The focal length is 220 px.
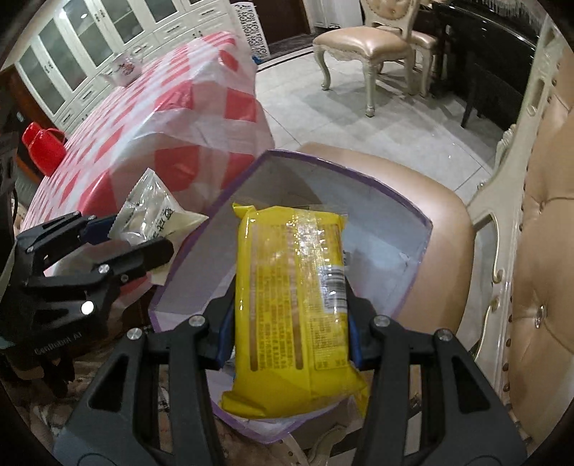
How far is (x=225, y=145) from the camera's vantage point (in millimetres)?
266

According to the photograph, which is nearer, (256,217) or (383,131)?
(256,217)

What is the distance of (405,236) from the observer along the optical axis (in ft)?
0.841

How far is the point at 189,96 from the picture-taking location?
22.1cm

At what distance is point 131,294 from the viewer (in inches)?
8.48

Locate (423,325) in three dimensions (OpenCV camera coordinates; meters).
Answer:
(0.202, 0.156, 0.264)

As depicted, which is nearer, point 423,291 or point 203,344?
point 203,344

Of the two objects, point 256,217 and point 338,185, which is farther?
point 338,185

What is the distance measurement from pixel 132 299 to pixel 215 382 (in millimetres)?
155

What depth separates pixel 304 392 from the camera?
6.4 centimetres

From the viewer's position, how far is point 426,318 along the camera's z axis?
0.268 meters

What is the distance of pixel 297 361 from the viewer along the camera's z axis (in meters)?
0.070

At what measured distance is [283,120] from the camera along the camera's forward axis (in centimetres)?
139.8

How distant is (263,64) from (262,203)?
264.5 cm

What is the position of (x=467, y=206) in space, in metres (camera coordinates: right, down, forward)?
(0.360, -0.033, 0.339)

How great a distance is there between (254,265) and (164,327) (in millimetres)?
253

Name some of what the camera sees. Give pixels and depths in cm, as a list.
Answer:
- yellow packet (291, 298): 8.6 cm
- purple-rimmed box (418, 229): 21.8 cm
- chair seat (447, 229): 32.2 cm

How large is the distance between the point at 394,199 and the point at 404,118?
1.288 m
